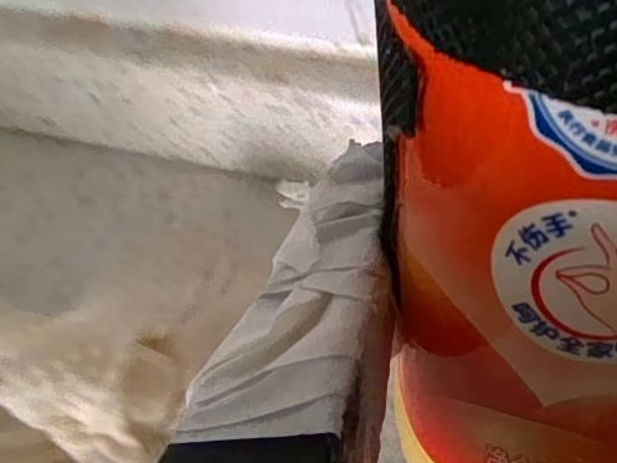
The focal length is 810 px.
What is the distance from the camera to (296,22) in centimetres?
20.7

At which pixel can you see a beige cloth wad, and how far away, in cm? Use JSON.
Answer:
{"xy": [15, 413], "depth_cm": 19.8}

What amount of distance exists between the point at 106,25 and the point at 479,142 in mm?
173

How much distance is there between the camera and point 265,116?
0.729ft

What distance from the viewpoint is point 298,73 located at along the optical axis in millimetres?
210

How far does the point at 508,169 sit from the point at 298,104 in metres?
0.134

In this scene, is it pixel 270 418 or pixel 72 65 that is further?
pixel 72 65

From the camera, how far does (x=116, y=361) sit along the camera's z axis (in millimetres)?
198

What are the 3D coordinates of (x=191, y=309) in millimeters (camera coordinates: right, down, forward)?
(-27, 19, 213)

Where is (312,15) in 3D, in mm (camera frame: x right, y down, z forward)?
(2, -53, 203)

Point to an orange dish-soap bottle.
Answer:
(597, 314)

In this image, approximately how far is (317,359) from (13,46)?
0.580ft

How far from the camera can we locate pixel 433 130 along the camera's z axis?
90mm

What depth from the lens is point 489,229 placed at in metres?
0.090

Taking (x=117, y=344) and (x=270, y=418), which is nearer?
(x=270, y=418)

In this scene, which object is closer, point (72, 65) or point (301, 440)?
point (301, 440)

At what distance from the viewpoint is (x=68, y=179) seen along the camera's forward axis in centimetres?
26.7

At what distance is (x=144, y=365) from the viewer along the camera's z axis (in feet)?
0.658
